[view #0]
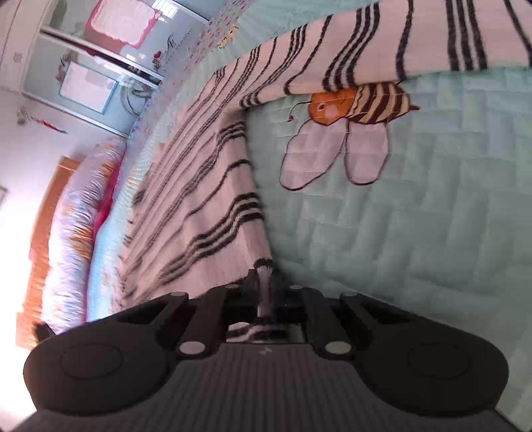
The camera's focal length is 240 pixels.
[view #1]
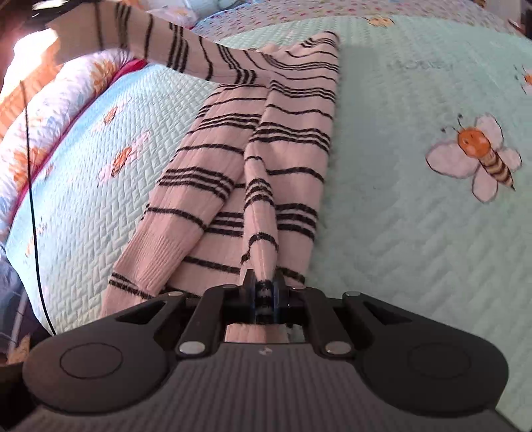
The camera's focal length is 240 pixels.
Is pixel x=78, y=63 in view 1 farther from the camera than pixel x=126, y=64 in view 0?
No.

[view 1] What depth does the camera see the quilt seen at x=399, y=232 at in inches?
7.2

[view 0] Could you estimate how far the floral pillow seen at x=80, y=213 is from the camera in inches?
40.1

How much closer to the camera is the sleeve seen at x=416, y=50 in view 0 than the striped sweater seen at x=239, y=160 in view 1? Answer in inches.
5.6

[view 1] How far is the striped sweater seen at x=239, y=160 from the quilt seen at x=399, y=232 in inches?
6.7

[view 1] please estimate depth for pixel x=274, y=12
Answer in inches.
29.0

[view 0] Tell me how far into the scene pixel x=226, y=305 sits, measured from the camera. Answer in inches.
3.3

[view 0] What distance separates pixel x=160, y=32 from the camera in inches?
61.9

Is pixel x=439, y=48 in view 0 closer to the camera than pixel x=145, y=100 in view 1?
Yes.

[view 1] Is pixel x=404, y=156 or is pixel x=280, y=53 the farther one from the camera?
pixel x=280, y=53

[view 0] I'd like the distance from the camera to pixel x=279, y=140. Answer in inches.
8.0

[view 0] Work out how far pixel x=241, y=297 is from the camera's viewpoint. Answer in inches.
3.7

